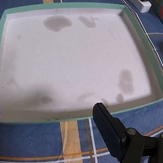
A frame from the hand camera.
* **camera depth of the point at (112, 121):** 9.2 cm.
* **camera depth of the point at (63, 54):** 23.0 cm.
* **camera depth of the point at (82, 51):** 23.9 cm.
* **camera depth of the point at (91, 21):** 27.6 cm.
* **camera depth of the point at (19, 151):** 15.8 cm.
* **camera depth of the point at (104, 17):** 28.9 cm.
